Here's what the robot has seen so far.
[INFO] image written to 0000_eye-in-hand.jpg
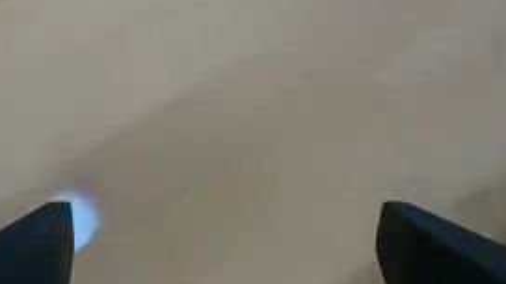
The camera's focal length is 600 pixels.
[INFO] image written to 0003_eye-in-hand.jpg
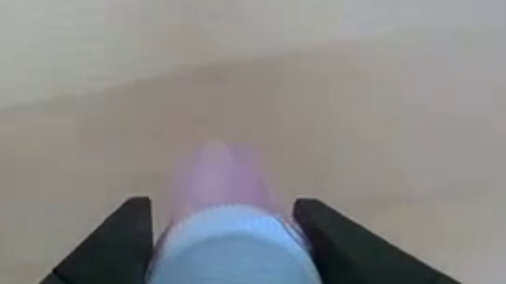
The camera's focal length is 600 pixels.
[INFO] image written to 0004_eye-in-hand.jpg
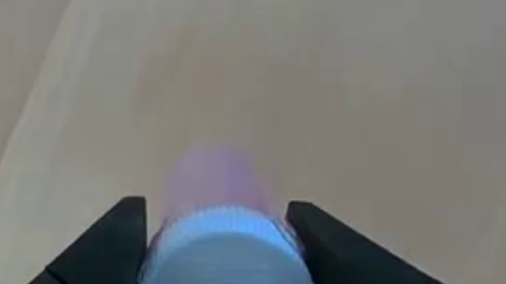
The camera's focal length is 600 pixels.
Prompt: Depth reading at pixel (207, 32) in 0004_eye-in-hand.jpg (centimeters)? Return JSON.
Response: {"value_cm": 17.2}

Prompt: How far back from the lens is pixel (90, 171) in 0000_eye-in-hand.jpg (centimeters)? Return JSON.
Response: {"value_cm": 32.6}

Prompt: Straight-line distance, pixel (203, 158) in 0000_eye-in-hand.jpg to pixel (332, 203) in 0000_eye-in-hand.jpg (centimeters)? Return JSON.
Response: {"value_cm": 7.8}

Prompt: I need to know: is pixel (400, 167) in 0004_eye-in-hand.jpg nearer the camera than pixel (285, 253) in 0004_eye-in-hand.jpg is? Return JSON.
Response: {"value": false}

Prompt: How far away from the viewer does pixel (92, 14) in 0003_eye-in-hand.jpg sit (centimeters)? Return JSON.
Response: {"value_cm": 15.4}

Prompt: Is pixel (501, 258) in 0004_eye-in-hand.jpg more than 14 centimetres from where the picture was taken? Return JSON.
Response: {"value": true}

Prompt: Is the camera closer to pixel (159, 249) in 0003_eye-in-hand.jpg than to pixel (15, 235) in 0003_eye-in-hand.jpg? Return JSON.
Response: {"value": true}

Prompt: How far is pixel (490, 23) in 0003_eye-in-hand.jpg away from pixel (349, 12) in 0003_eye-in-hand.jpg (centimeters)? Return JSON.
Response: {"value_cm": 3.8}

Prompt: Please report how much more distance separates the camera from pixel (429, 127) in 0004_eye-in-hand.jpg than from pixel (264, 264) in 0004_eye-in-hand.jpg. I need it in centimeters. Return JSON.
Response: {"value_cm": 10.1}

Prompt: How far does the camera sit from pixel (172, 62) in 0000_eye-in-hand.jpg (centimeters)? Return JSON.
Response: {"value_cm": 33.0}

